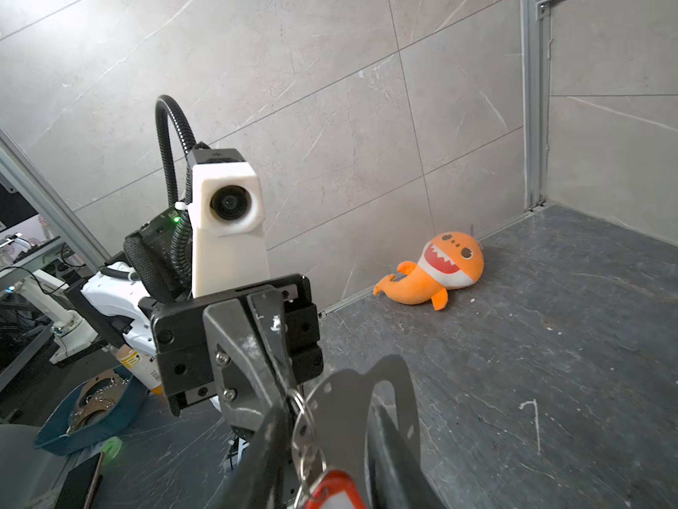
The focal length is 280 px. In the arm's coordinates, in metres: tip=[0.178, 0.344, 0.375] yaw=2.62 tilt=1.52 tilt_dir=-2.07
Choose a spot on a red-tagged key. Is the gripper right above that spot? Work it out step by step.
Red-tagged key: at (337, 492)
Going straight down, the gripper lands at: (352, 472)
Offset right in the picture ≈ -0.007 m
Offset up in the picture ≈ -0.005 m
Picture right, in the arm's axes = (cos(yaw), sin(yaw)) = (cos(2.62), sin(2.62)) = (-0.867, 0.498)
Picture up, in the arm's axes = (-sin(yaw), cos(yaw)) = (-0.498, -0.867)
Move = offset right · picture right + offset up · picture up = -0.007 · (-0.867, 0.498) + (-0.005) · (-0.498, -0.867) = (0.009, 0.001) m
Goal = tip + move = (0.178, 0.344) + (0.009, 0.001) = (0.187, 0.345) m
Distance to move = √(0.009² + 0.001²) = 0.009 m
Lined up (within 0.02 m)? 0.009 < 0.02, so yes
